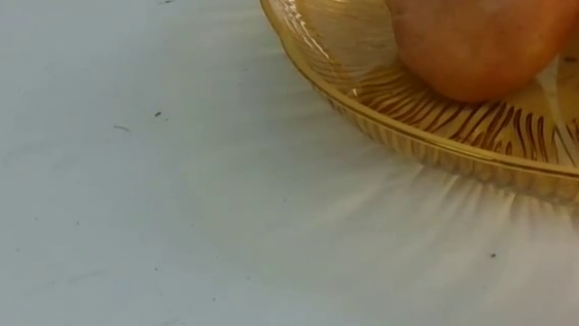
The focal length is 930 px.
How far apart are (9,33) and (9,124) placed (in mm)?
67

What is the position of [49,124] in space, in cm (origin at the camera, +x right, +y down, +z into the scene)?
(-9.4, -1.5, 35.7)

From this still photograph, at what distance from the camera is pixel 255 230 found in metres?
0.312

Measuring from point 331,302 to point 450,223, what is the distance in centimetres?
5.1

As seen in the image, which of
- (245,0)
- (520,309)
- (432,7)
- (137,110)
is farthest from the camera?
(245,0)

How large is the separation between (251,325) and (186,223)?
0.162ft

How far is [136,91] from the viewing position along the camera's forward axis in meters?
0.373

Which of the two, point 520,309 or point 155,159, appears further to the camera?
point 155,159

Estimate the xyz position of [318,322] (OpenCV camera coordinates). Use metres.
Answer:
(0.009, 0.048, 0.283)

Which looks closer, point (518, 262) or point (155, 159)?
point (518, 262)

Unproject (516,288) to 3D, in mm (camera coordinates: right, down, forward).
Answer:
(67, 38, 293)

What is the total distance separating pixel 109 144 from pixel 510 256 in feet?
0.484

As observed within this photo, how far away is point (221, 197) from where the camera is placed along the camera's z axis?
324 mm

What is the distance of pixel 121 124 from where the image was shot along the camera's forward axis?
1.168ft

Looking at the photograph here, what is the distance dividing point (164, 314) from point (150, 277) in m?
0.016

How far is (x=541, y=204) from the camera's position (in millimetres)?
320

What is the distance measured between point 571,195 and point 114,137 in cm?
16.2

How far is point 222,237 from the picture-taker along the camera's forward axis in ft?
1.020

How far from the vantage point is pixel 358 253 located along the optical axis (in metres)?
0.304

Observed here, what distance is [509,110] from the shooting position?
13.73 inches

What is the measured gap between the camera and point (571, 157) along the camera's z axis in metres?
0.332

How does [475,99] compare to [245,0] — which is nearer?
[475,99]

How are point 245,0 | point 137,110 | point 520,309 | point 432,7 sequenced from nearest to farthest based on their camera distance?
point 520,309 < point 432,7 < point 137,110 < point 245,0
